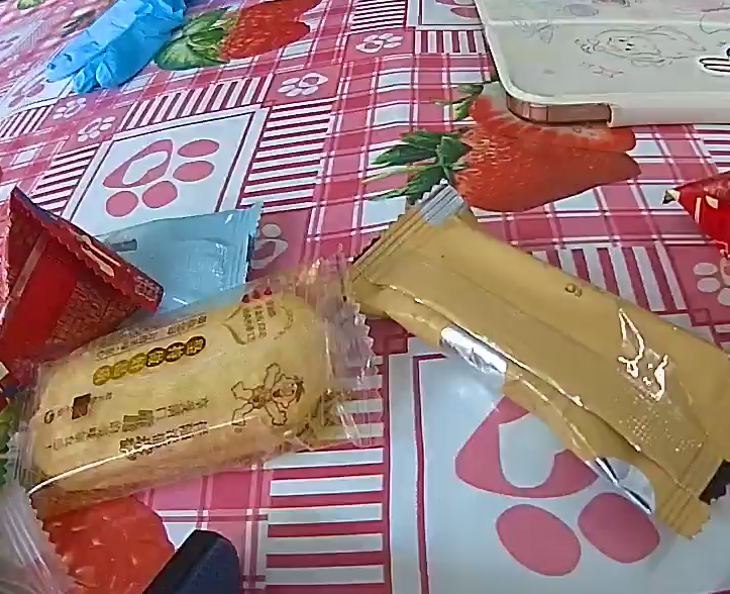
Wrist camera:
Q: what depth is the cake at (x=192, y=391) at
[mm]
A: Around 129 millimeters.
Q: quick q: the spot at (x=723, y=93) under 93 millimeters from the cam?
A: no
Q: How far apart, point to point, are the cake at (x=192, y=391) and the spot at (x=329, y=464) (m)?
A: 0.033 meters
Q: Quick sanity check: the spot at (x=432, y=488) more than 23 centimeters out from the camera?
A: no
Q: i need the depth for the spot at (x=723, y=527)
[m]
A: Around 0.099 meters.
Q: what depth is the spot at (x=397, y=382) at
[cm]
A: I'd estimate 13.7 centimeters.
